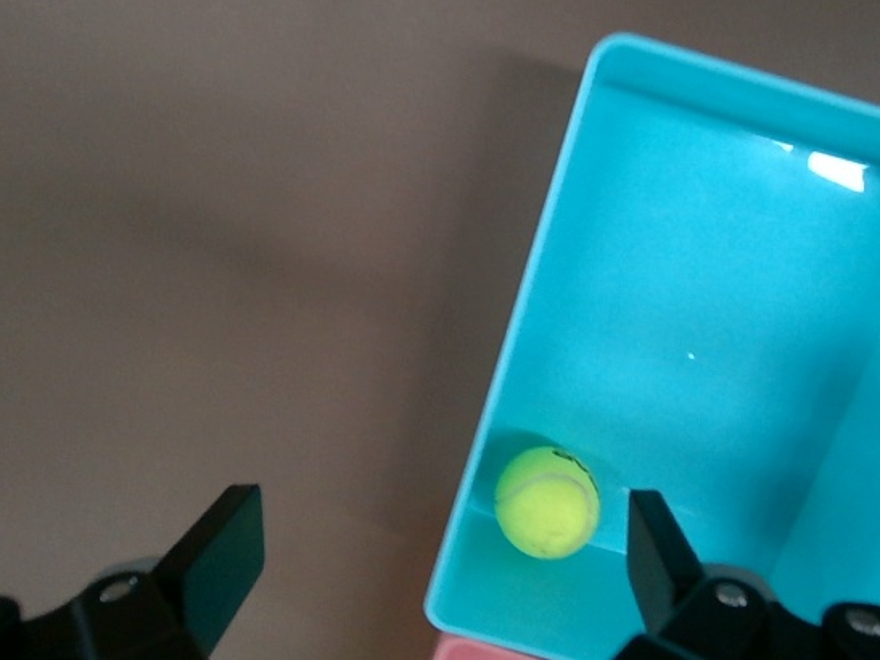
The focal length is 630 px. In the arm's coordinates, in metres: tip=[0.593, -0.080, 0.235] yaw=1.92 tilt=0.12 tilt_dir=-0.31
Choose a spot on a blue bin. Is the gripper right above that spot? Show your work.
Blue bin: at (756, 322)
Where the gripper would land: (498, 292)
Gap right in the picture ≈ 0.161 m
Gap up in the picture ≈ -0.018 m
Picture right, in the arm's axes = (cos(yaw), sin(yaw)) = (cos(1.92), sin(1.92)) = (-0.342, 0.940)
Picture up, in the arm's axes = (-sin(yaw), cos(yaw)) = (-0.940, -0.342)
Move = gap right × picture right + gap up × picture up = 0.161 × (-0.342, 0.940) + (-0.018) × (-0.940, -0.342) = (-0.038, 0.157) m
New position = tip + move = (0.593, -0.080) + (-0.038, 0.157) = (0.555, 0.077) m
Distance to move = √((-0.038)² + 0.157²) = 0.162 m
Lined up (within 0.02 m)? 0.162 ≥ 0.02, so no
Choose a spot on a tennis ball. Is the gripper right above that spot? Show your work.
Tennis ball: at (546, 491)
Where the gripper would land: (498, 292)
Gap right in the picture ≈ 0.031 m
Gap up in the picture ≈ -0.103 m
Picture right, in the arm's axes = (cos(yaw), sin(yaw)) = (cos(1.92), sin(1.92)) = (-0.342, 0.940)
Picture up, in the arm's axes = (-sin(yaw), cos(yaw)) = (-0.940, -0.342)
Move = gap right × picture right + gap up × picture up = 0.031 × (-0.342, 0.940) + (-0.103) × (-0.940, -0.342) = (0.086, 0.064) m
New position = tip + move = (0.593, -0.080) + (0.086, 0.064) = (0.679, -0.016) m
Distance to move = √(0.086² + 0.064²) = 0.107 m
Lined up (within 0.02 m)? 0.107 ≥ 0.02, so no
